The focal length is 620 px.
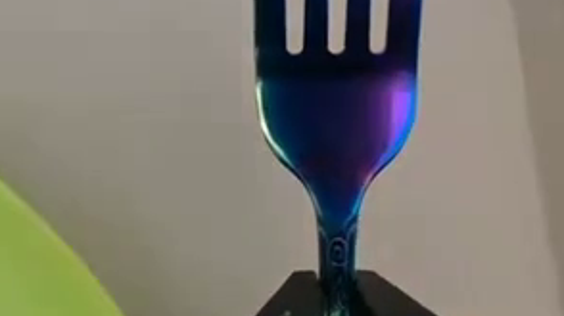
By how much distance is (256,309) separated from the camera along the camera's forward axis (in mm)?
140

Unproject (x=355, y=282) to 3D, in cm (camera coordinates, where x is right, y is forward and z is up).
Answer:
(1.2, 9.8, -2.0)

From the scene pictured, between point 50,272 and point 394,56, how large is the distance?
0.236 ft

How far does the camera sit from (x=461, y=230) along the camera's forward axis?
16.3cm

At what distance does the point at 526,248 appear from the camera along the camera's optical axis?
0.17 metres

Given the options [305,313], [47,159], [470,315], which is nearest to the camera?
[305,313]

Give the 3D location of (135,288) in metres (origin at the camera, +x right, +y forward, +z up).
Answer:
(-0.031, 0.129, -0.028)

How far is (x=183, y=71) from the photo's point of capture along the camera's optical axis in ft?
0.44

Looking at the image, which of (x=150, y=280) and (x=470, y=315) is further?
(x=470, y=315)

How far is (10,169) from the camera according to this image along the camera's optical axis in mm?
120

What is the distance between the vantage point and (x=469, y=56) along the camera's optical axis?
6.40 inches

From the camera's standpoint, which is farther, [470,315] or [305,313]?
[470,315]

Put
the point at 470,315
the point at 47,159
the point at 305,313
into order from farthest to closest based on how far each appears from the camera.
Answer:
the point at 470,315, the point at 47,159, the point at 305,313

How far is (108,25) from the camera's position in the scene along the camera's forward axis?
12.8 centimetres

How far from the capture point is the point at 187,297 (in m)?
0.13

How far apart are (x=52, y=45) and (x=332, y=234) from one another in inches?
2.68

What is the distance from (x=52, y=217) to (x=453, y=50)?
105 millimetres

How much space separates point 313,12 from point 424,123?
69mm

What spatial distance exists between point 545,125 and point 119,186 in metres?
0.12

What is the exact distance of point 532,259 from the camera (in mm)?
173

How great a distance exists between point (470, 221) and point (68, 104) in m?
0.10

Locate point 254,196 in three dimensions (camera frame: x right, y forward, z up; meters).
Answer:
(-0.006, 0.140, -0.009)
